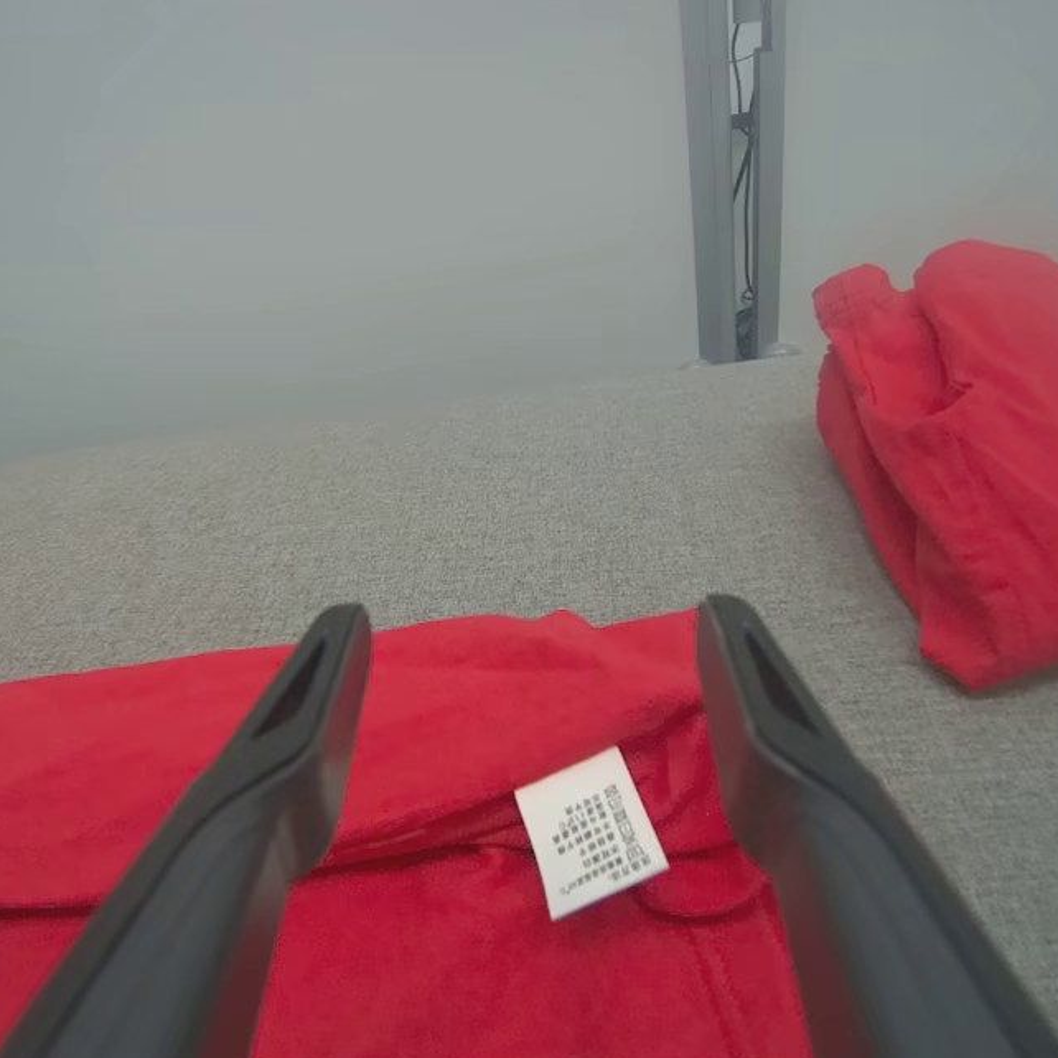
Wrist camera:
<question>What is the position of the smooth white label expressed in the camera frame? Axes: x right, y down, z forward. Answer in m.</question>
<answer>(0.013, 0.055, 0.170)</answer>
